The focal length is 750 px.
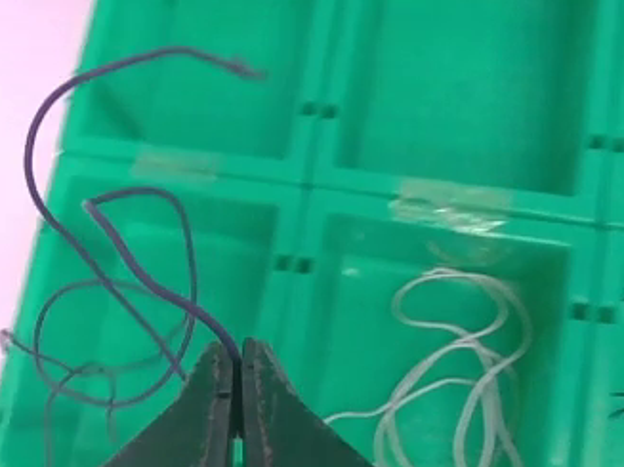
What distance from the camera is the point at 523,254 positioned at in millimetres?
327

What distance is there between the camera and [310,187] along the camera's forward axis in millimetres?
329

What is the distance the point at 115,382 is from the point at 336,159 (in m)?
0.164

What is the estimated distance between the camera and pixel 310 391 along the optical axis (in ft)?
1.193

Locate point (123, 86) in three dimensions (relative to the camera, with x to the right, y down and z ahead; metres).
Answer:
(-0.097, -0.076, 0.380)

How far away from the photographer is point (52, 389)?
0.342 metres

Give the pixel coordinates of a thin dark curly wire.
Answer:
(31, 145)

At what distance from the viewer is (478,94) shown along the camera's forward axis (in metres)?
0.404

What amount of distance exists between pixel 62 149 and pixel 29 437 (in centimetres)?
13.6

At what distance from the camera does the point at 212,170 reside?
33.6 cm

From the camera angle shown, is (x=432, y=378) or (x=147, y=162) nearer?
(x=147, y=162)

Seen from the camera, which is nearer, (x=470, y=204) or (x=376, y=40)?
(x=470, y=204)

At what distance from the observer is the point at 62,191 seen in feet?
1.109

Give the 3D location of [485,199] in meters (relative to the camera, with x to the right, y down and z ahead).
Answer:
(0.072, -0.014, 0.319)

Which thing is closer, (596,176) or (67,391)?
(596,176)

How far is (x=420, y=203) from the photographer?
0.321 metres

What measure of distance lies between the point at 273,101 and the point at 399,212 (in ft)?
0.422

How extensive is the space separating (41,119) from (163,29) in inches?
3.63
